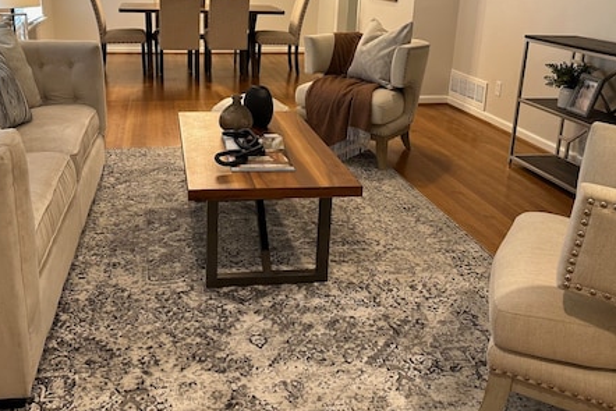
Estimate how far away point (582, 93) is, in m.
3.447
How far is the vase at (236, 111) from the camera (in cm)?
264.6
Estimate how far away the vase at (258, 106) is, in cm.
277.1
